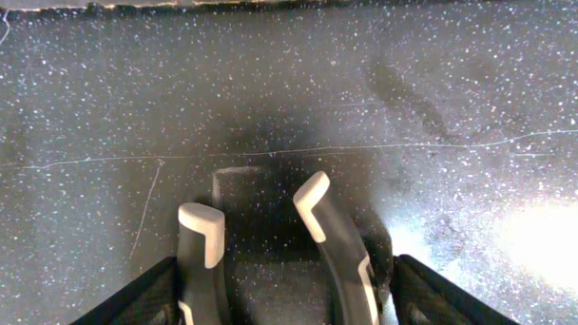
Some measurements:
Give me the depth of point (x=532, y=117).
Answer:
approximately 103 millimeters
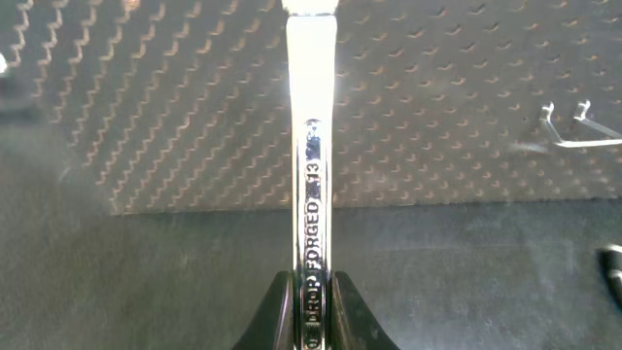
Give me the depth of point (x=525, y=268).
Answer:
approximately 299 millimeters
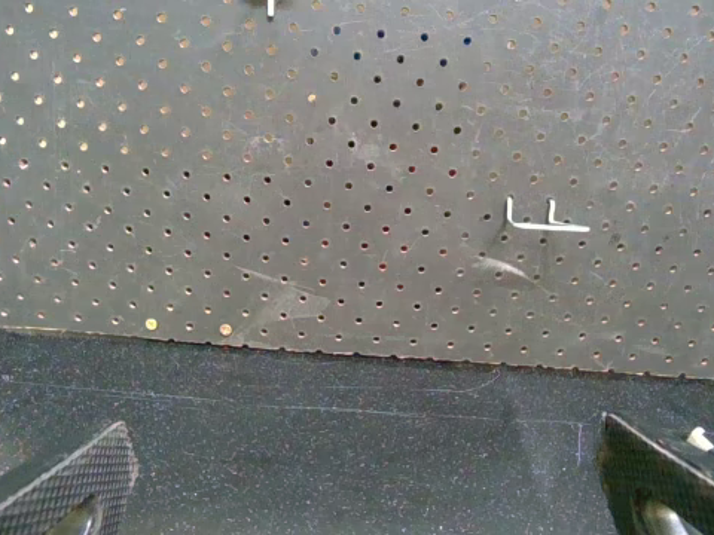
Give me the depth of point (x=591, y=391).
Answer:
approximately 325 millimeters
